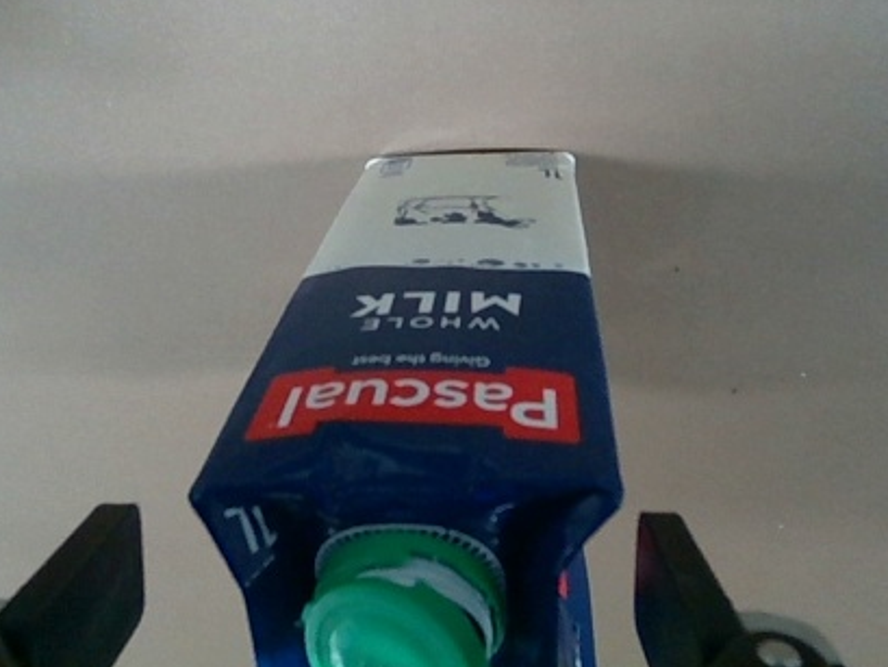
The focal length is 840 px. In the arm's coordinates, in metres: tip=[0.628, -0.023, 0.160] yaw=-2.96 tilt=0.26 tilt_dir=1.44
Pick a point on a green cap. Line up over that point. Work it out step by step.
Green cap: at (404, 615)
Where the gripper would land: (451, 258)
Gap right in the picture ≈ 0.008 m (measured in the arm's xy plane; from this camera angle, the point appears left of the landing spot)
Gap up in the picture ≈ 0.024 m (measured in the arm's xy plane; from this camera angle, the point appears below the landing spot)
Picture right, in the arm's axes = (cos(yaw), sin(yaw)) = (cos(-2.96), sin(-2.96)) = (-0.984, -0.181)
Picture up, in the arm's axes = (-sin(yaw), cos(yaw)) = (0.181, -0.984)
Move = gap right × picture right + gap up × picture up = 0.008 × (-0.984, -0.181) + 0.024 × (0.181, -0.984) = (-0.004, -0.025) m
New position = tip + move = (0.628, -0.023) + (-0.004, -0.025) = (0.624, -0.048) m
Length of the move = √((-0.004)² + (-0.025)²) = 0.025 m
Lined up before moving (within 0.02 m)? 0.025 ≥ 0.02, so no
